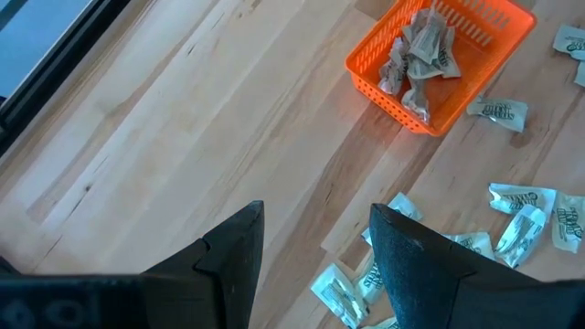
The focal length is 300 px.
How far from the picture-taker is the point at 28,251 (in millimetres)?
330

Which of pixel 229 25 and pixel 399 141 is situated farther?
pixel 229 25

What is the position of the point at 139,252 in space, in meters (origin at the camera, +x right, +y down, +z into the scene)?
(-0.170, 0.094, 0.323)

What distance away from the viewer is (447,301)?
2.56 inches

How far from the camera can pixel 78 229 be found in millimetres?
331

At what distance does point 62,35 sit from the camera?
1.148ft

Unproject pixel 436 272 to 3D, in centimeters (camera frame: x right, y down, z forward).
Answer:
(3.3, 2.5, 6.9)

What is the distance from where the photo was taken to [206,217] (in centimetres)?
32.4

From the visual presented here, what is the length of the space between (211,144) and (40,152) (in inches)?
8.17

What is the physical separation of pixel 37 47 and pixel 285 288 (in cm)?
44.8

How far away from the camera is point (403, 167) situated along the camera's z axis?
31.9 cm

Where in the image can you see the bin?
(384, 87)

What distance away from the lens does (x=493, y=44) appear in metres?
0.315

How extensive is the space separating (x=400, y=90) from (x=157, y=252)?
1.055ft

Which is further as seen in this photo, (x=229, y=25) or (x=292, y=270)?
(x=229, y=25)

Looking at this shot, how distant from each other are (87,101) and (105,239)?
16.6cm

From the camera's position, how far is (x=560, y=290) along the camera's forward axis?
0.041 metres

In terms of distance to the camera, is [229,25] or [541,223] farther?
[229,25]
